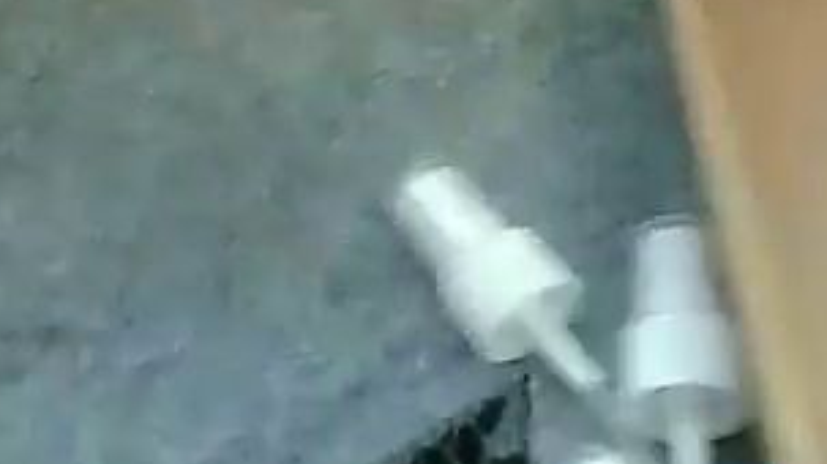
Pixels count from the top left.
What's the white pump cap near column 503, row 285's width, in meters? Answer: 0.02
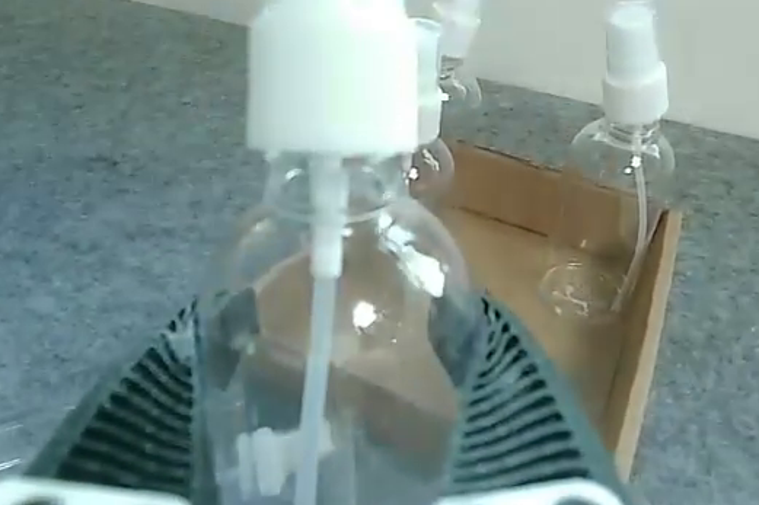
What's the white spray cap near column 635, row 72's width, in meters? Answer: 0.02
